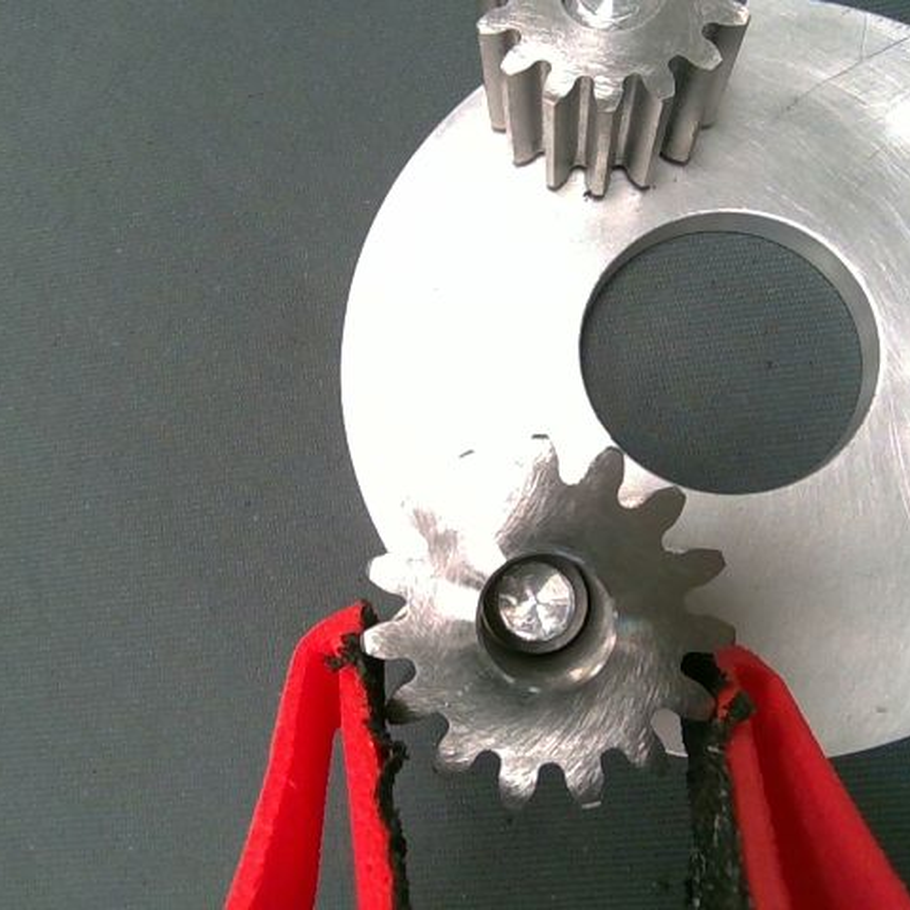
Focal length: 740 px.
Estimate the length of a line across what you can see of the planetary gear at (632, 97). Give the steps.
Real size ≈ 3.8 cm
Edge pixels: (488, 97), (721, 97)
Size in pixels = 721 - 488 = 233 px
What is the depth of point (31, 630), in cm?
13.9
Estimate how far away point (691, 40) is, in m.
0.108
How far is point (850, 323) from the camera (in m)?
0.131
